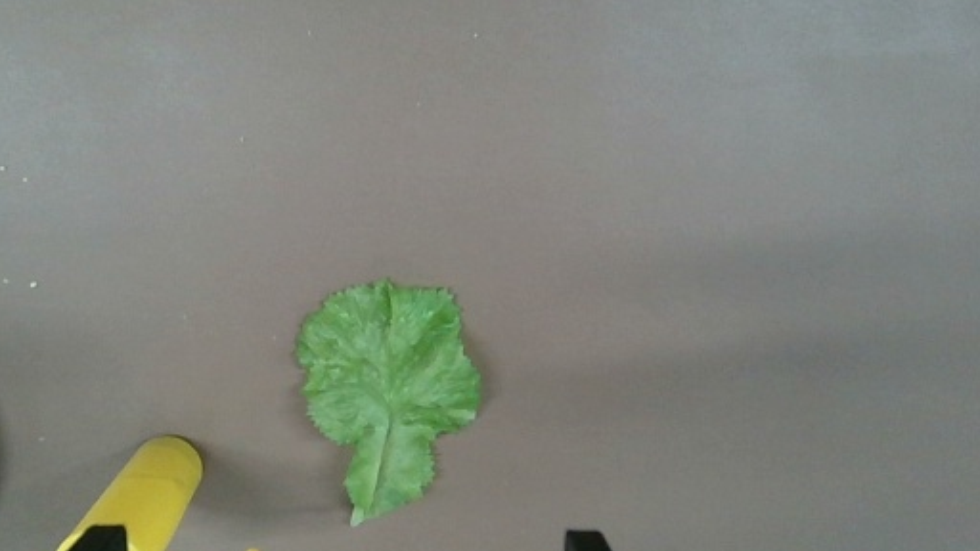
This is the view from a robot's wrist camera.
> Left of the end effector or right of it, where's the yellow squeeze bottle? Reply in plain English.
The yellow squeeze bottle? left.
> Distance from the jaw tips to the yellow squeeze bottle along the approach axis? I need it in cm. A rough figure will do. Reply in plain English.
It's 26 cm.
> The leaf: how far in front of the fingers, along the direction the hand points? I need it in cm. A rough figure will do. Reply in plain English.
About 32 cm.
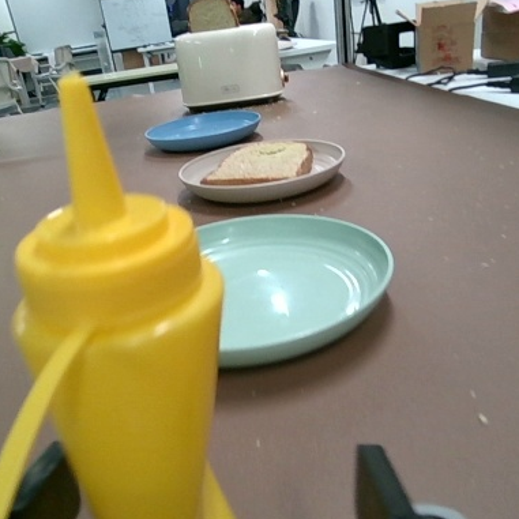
> Left of the end effector or right of it, where's the mint-green plate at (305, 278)? Reply in plain English.
The mint-green plate? right.
> Distance from the jaw tips to the mint-green plate along the approach axis? I need it in cm. A rough figure will do. Reply in plain English.
It's 23 cm.
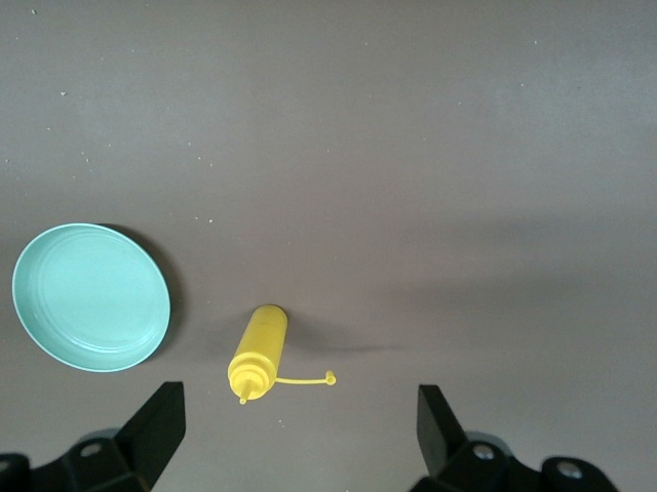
> Left of the end effector or right of it, where's the yellow squeeze bottle? Reply in plain English.
The yellow squeeze bottle? left.
> Distance from the jaw tips to the yellow squeeze bottle along the approach axis? I need it in cm. A rough figure will do. Reply in plain English.
It's 21 cm.
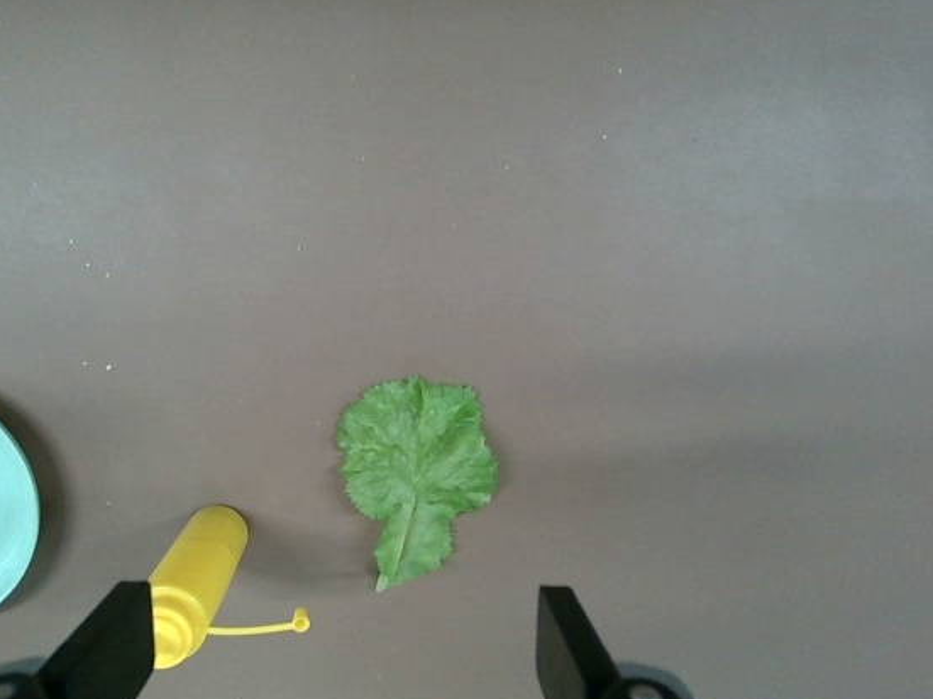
> Left of the end effector or right of it, where's the yellow squeeze bottle? Reply in plain English.
The yellow squeeze bottle? left.
> Distance from the jaw tips to the yellow squeeze bottle along the approach axis? I need it in cm. A rough figure will do. Reply in plain English.
It's 23 cm.
